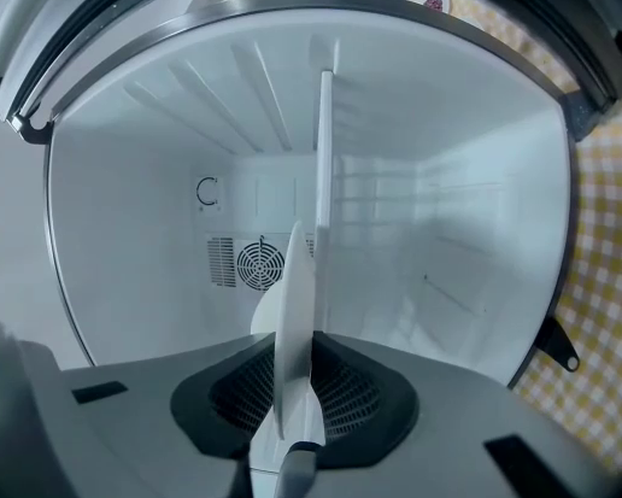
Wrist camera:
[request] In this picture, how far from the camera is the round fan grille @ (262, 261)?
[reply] 275 millimetres
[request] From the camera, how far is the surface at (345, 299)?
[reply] 297 millimetres
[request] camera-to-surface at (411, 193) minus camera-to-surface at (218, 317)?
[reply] -58 millimetres
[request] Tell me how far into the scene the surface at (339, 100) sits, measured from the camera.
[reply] 111 millimetres
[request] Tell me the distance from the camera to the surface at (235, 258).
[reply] 284 millimetres
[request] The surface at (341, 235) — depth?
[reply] 272 millimetres
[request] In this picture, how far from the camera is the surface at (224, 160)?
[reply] 243 millimetres
